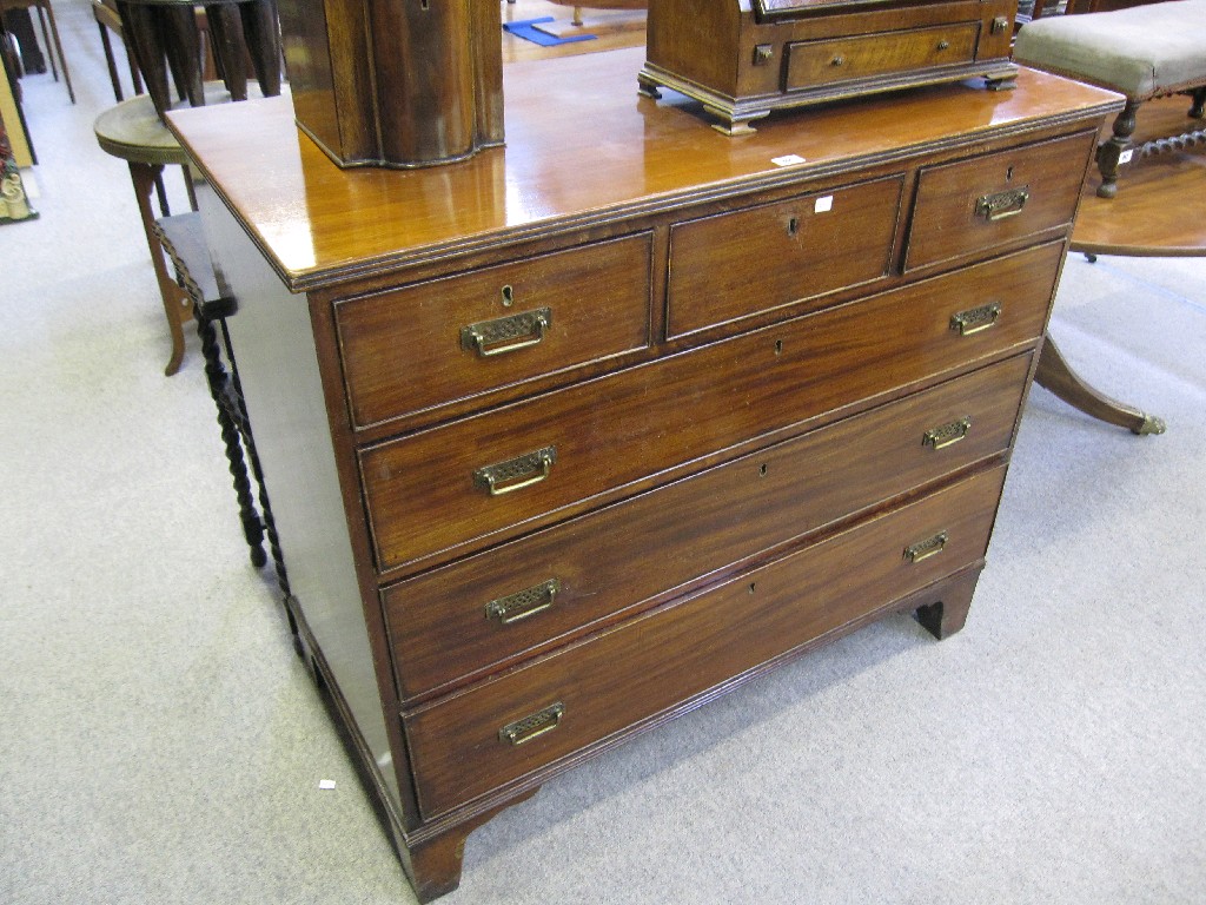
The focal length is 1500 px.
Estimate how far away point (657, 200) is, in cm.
199.8
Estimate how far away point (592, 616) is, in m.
2.259
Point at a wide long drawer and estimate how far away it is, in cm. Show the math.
Location: (688, 408)
Opposite edges: (369, 514), (1054, 278)
Span in pixels = √((1054 − 369)² + (514 − 278)²) = 725 px
True span ≈ 104.0 cm
Distance from the camera = focal length × true span / span in pixels = 1500 × 104.0 / 725 = 215.2 cm
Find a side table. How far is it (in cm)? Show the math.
Location: (146, 171)
Opposite edges: (132, 99), (178, 369)
Span in pixels = √((178 − 132)² + (369 − 99)²) = 274 px
True span ≈ 59.4 cm
Distance from the camera = focal length × true span / span in pixels = 1500 × 59.4 / 274 = 325.2 cm
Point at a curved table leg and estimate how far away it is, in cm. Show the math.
Location: (158, 262)
Opposite edges: (139, 163), (178, 368)
Span in pixels = √((178 − 139)² + (368 − 163)²) = 209 px
True span ≈ 47.1 cm
Distance from the camera = focal length × true span / span in pixels = 1500 × 47.1 / 209 = 338.0 cm
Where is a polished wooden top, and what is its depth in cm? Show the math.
Location: (567, 163)
Opposite edges: (227, 199), (1117, 98)
Span in pixels = √((1117 − 227)² + (199 − 98)²) = 896 px
True span ≈ 123.8 cm
Distance from the camera = focal length × true span / span in pixels = 1500 × 123.8 / 896 = 207.3 cm
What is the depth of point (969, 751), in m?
2.563
